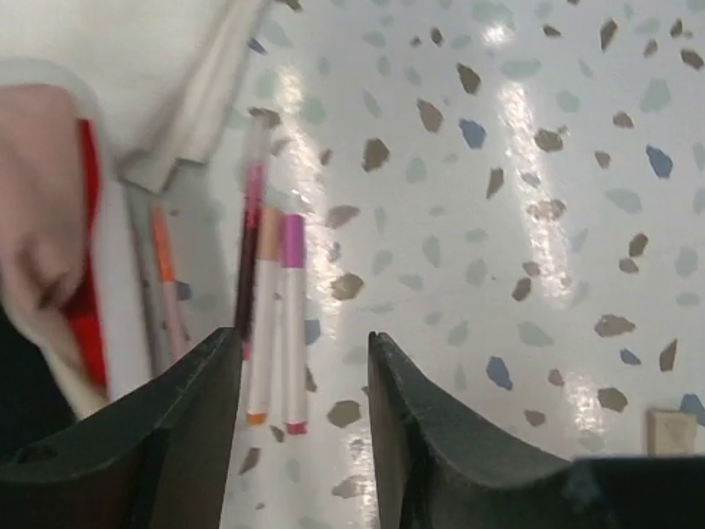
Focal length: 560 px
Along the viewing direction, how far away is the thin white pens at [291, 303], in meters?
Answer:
0.321
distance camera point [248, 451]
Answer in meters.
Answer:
0.323
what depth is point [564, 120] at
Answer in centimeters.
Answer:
31.8
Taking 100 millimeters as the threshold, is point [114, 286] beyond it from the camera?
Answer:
yep
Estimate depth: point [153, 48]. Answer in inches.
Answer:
12.2
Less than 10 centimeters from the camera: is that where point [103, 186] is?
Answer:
nope
